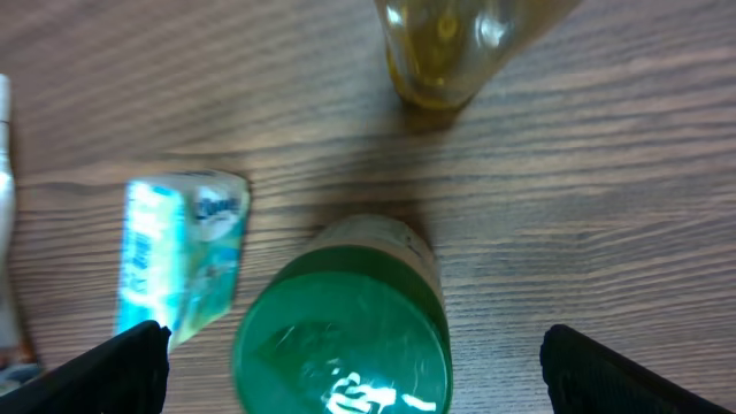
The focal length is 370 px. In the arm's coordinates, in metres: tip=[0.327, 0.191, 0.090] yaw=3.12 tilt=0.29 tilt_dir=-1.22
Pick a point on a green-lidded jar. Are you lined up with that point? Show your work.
Green-lidded jar: pixel (340, 351)
Going straight down, the gripper lands at: (367, 325)
Error right in the picture ≈ -0.007 m
Error up in the picture ≈ -0.008 m
Picture right, in the arm's axes = (cos(yaw), sin(yaw)) = (cos(3.12), sin(3.12)) = (-1.000, 0.022)
Picture up, in the arm's axes = (-sin(yaw), cos(yaw)) = (-0.022, -1.000)
Move = error right × picture right + error up × picture up = -0.007 × (-1.000, 0.022) + (-0.008) × (-0.022, -1.000) = (0.007, 0.008) m
Target = tip + move = (0.327, 0.191) + (0.007, 0.008) = (0.334, 0.199) m
Distance to move = √(0.007² + 0.008²) = 0.011 m
Lined up (within 0.02 m)? 0.011 < 0.02, so yes
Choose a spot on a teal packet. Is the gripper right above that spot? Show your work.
Teal packet: pixel (185, 206)
Going straight down, the gripper lands at: (367, 325)
Error right in the picture ≈ -0.073 m
Error up in the picture ≈ 0.026 m
Picture right, in the arm's axes = (cos(yaw), sin(yaw)) = (cos(3.12), sin(3.12)) = (-1.000, 0.022)
Picture up, in the arm's axes = (-sin(yaw), cos(yaw)) = (-0.022, -1.000)
Move = error right × picture right + error up × picture up = -0.073 × (-1.000, 0.022) + 0.026 × (-0.022, -1.000) = (0.072, -0.028) m
Target = tip + move = (0.327, 0.191) + (0.072, -0.028) = (0.399, 0.163) m
Distance to move = √(0.072² + (-0.028)²) = 0.077 m
Lined up (within 0.02 m)? 0.077 ≥ 0.02, so no
